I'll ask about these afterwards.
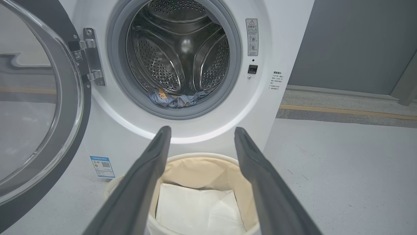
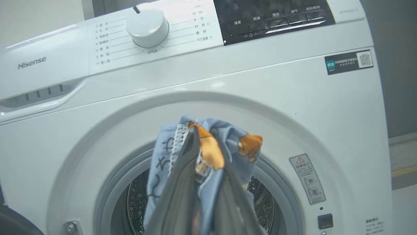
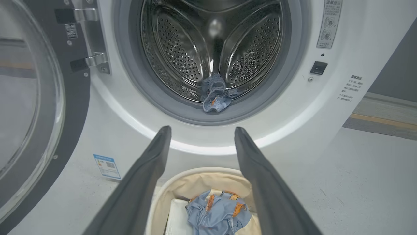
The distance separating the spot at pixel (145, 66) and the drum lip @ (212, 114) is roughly 7.5 in.
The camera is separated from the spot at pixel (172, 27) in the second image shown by 8.7 in.
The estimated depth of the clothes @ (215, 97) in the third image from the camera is 16.3 in.
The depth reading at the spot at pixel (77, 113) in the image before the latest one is 9.3 in.
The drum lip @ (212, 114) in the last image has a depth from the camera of 15.7 in.
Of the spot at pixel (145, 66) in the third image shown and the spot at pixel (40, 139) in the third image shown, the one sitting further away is the spot at pixel (145, 66) in the third image shown.
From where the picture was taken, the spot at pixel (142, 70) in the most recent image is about 14.0 in away.
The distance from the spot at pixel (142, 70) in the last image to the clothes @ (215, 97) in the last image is 7.3 in.
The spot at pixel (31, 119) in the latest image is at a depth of 8.9 in.
